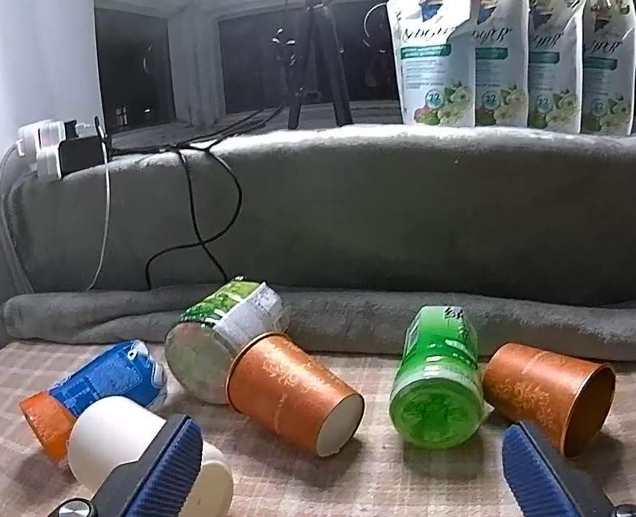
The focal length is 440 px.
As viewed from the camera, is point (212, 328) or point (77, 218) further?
point (77, 218)

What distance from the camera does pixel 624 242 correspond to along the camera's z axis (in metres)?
0.35

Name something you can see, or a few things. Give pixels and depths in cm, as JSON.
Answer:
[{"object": "orange cup", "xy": [293, 397], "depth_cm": 28.1}, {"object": "grey blanket", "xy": [347, 225], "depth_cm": 41.5}, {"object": "green bottle", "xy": [436, 387], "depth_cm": 26.5}]

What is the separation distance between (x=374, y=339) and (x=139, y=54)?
98.5 cm

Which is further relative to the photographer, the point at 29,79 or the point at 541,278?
the point at 29,79

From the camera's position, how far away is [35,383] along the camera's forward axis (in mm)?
403

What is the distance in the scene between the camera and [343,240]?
42.1 centimetres

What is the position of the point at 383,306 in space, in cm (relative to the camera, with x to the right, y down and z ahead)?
(5.9, 4.4, 39.7)

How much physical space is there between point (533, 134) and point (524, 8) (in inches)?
7.01

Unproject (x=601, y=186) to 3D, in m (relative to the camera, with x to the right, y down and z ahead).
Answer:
(0.258, -0.073, 0.343)

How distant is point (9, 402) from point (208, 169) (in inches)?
12.93

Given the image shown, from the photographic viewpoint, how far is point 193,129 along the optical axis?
115.0 cm

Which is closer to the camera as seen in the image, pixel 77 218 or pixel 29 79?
pixel 77 218

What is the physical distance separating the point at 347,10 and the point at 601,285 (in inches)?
38.55

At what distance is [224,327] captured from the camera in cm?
32.8

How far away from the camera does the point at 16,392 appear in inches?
15.30

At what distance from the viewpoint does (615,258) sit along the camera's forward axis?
1.187ft

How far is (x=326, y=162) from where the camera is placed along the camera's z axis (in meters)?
0.40
